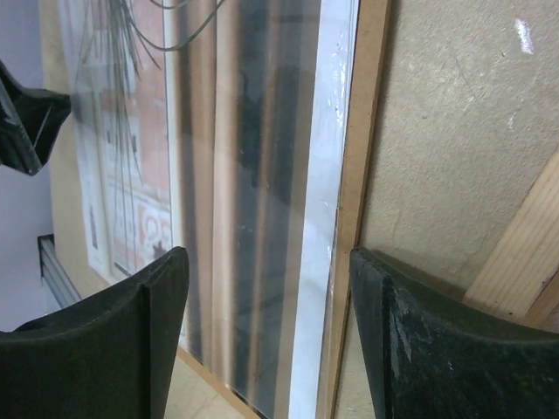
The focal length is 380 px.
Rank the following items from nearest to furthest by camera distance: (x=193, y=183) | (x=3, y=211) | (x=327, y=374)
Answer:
(x=327, y=374) < (x=193, y=183) < (x=3, y=211)

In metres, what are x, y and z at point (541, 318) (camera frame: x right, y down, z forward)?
(0.078, 0.032, 0.112)

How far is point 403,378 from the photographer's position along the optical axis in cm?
9.0

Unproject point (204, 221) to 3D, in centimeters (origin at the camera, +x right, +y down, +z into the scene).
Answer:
(-4.5, 0.7, 22.6)

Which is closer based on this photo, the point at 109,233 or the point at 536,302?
the point at 536,302

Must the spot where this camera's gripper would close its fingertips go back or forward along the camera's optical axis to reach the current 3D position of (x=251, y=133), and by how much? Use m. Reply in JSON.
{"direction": "forward", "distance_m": 0.033}

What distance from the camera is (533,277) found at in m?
0.111

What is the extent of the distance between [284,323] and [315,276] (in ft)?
0.126

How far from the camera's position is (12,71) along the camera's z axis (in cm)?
41.4

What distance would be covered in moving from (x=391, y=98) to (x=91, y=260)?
1.166 feet

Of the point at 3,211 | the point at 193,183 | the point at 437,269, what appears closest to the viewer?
the point at 437,269

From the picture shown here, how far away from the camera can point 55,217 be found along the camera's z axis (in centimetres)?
46.4

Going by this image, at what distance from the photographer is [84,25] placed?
28.7cm

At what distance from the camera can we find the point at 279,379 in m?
0.207

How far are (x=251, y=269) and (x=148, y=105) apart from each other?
12.9 cm

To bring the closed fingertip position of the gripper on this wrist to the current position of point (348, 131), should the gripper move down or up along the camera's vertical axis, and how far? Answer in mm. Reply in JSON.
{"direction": "up", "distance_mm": 47}

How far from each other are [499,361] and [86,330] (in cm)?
6.8

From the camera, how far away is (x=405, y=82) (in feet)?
0.417

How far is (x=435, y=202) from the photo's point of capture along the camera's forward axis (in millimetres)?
128

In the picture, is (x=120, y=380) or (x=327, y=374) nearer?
(x=120, y=380)

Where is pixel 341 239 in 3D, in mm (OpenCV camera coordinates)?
(25, 13, 158)

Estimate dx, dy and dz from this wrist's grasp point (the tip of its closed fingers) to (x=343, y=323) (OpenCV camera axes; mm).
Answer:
(32, 33, 18)

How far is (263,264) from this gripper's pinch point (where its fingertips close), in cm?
4.8

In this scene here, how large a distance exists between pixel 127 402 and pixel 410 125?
11.6cm

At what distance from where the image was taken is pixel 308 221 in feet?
0.553

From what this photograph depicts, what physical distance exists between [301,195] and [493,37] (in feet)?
0.295
